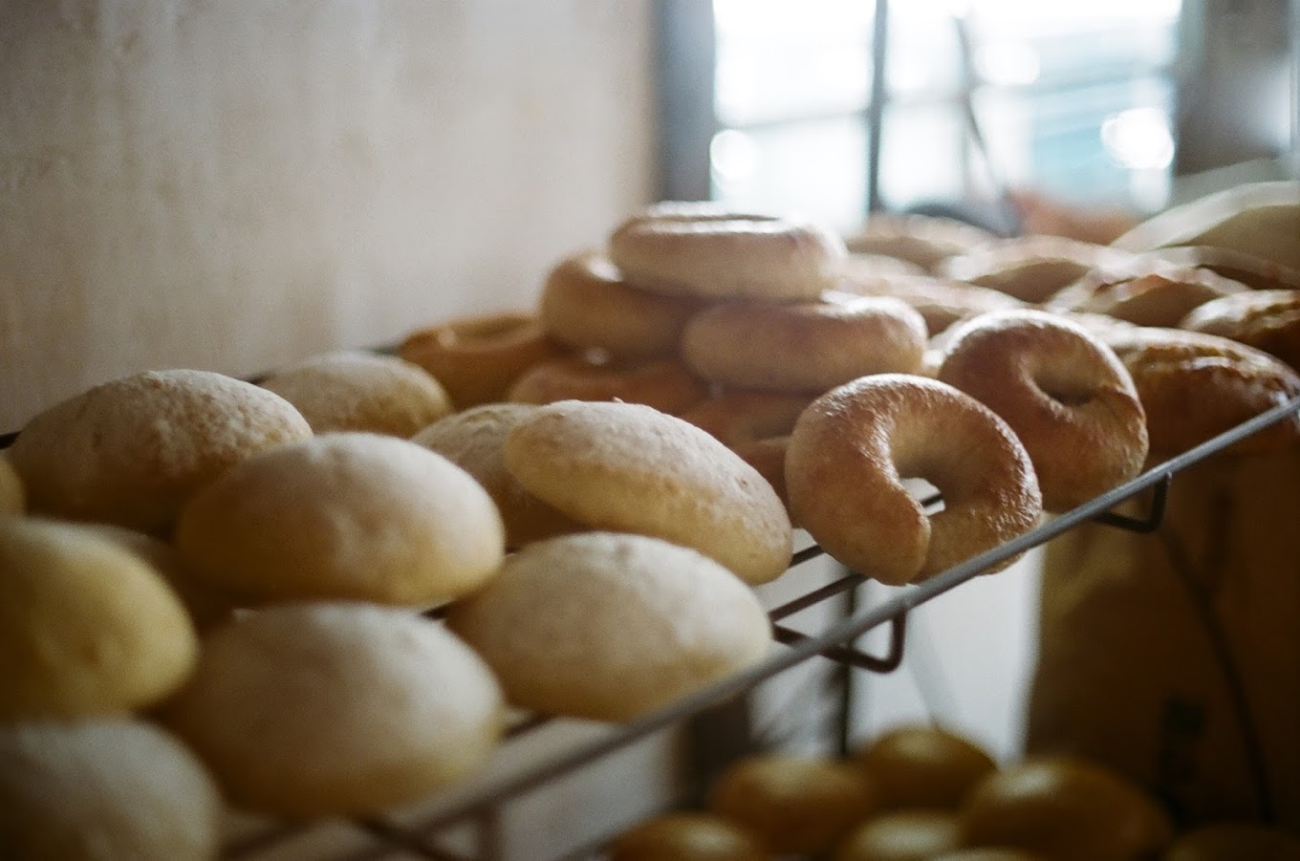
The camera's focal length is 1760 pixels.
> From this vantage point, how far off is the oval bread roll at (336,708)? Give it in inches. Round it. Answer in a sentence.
The oval bread roll at (336,708) is at a depth of 20 in.
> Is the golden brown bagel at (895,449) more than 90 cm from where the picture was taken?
No.
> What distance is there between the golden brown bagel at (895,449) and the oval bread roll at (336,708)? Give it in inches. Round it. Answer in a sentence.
The real-world distance between the golden brown bagel at (895,449) and the oval bread roll at (336,708) is approximately 11 in.
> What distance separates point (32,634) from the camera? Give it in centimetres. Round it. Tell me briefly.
Point (32,634) is at a depth of 50 cm.
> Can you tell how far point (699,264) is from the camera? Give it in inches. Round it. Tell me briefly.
The camera is separated from point (699,264) by 32 in.
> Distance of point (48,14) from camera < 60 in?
Yes.
